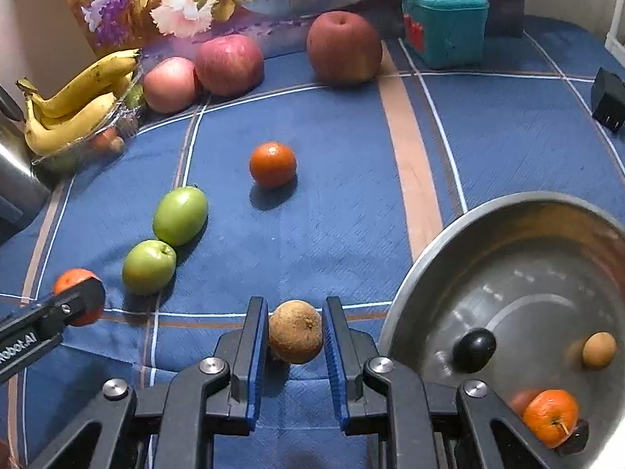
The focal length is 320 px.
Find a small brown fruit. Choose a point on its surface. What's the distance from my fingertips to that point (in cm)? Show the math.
Where the fingertips would meet: at (293, 312), depth ≈ 12.9 cm
Small brown fruit: at (296, 339), depth ≈ 11.8 cm
Ahead = object depth - fingertip depth = 11.8 - 12.9 = -1.1 cm
Right of the fingertips ≈ 0.1 cm
Down from the fingertips ≈ 0.8 cm
Distance = sqrt(ahead^2 + right^2 + down^2) = sqrt((-1.1)^2 + 0.1^2 + 0.8^2) = 1.4 cm
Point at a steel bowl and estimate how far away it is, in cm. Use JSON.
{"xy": [542, 270], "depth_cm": 16.3}
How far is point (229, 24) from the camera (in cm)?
31.9
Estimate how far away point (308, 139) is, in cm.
26.6
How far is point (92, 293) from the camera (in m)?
0.155
